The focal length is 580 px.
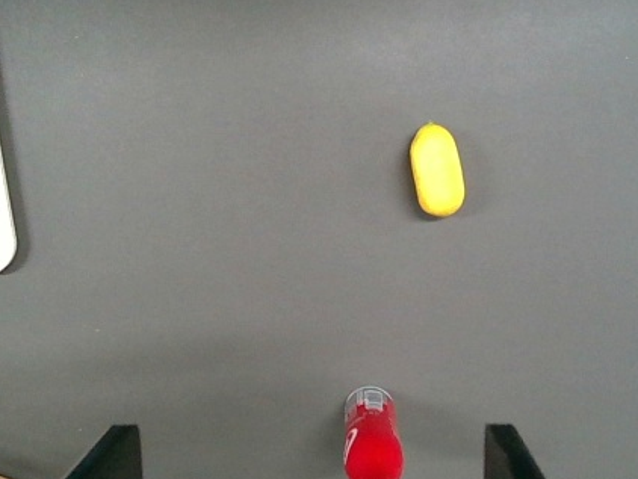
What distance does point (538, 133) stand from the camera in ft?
1.87

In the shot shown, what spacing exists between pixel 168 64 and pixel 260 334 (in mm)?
283

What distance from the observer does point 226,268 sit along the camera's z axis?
59.4 centimetres

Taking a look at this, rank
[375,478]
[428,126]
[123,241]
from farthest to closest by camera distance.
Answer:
1. [123,241]
2. [428,126]
3. [375,478]

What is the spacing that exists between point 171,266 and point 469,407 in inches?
13.48

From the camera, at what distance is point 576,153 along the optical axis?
57.1 cm

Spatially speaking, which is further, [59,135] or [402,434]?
[402,434]

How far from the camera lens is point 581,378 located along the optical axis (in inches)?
23.77

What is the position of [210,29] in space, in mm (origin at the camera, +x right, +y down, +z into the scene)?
(-103, -202, 562)

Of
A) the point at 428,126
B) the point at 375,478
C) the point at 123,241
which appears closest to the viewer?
the point at 375,478

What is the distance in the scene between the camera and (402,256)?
58.9 centimetres

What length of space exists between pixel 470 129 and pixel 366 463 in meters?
0.33

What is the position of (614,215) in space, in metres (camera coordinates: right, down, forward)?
(0.301, -0.025, 0.579)

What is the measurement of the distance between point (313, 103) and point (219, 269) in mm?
191

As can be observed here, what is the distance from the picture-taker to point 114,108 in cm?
57.3

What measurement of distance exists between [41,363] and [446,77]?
1.651ft

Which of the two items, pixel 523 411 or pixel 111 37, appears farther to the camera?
pixel 523 411

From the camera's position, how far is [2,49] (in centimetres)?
56.7

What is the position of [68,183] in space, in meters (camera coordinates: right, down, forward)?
(-0.247, -0.056, 0.584)

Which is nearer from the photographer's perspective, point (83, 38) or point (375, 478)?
point (375, 478)

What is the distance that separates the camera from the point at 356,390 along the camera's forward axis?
610 millimetres

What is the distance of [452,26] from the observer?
55.7 centimetres

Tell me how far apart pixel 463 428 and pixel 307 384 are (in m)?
0.17
